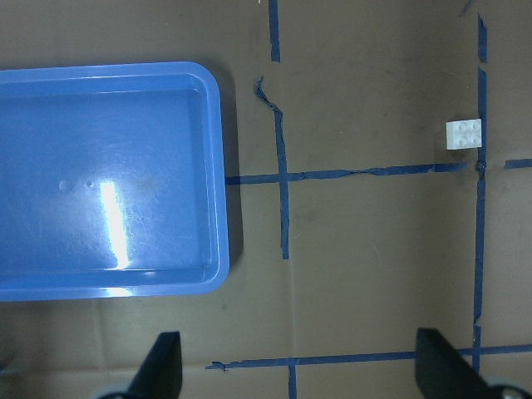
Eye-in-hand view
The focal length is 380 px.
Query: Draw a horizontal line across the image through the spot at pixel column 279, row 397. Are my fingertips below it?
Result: no
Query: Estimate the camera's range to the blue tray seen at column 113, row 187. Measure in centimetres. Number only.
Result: 46.6
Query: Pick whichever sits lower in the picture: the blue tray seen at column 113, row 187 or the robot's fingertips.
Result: the robot's fingertips
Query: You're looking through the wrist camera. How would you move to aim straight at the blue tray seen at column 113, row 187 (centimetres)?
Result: left: 20.0 and up: 4.4
